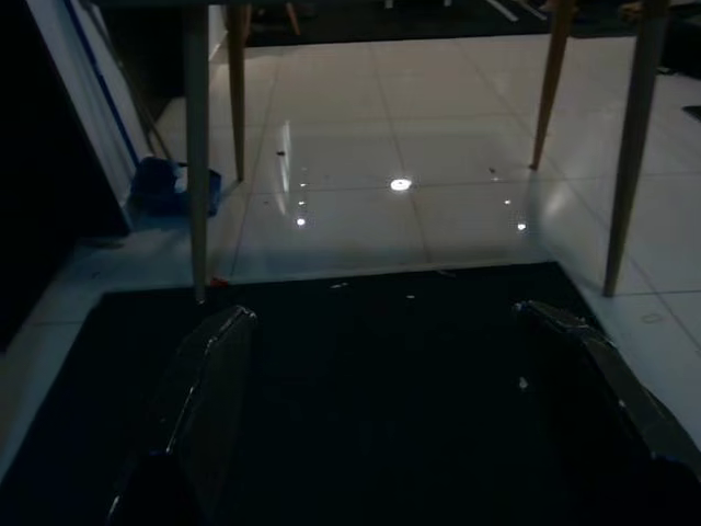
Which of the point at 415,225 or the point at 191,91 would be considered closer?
the point at 191,91

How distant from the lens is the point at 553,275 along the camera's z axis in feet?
3.942

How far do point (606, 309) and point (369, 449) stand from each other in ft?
2.256

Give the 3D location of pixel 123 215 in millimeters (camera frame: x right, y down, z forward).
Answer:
(-692, -132, 1338)

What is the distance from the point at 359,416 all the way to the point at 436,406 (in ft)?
0.521

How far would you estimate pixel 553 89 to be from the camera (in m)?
1.349

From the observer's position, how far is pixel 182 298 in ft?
3.815

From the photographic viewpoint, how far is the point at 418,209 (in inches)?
56.88

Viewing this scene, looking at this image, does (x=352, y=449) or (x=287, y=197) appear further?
(x=287, y=197)

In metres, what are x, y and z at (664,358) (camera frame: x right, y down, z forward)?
(0.691, 0.222, 1.004)

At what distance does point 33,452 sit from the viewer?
0.876 m

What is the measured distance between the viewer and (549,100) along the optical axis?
4.536ft

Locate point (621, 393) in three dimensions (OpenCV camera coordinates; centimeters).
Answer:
(4.4, 2.2, 7.4)

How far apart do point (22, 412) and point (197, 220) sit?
0.538 metres

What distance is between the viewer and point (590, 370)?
0.079 meters

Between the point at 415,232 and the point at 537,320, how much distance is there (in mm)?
1273

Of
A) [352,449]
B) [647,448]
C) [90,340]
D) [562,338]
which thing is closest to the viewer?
[647,448]

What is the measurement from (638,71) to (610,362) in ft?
3.346

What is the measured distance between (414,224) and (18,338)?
1085mm

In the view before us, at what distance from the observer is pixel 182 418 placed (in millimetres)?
72

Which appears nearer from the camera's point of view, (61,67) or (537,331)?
(537,331)

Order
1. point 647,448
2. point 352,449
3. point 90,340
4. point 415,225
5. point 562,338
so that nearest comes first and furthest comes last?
1. point 647,448
2. point 562,338
3. point 352,449
4. point 90,340
5. point 415,225

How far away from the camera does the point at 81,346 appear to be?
3.452 ft
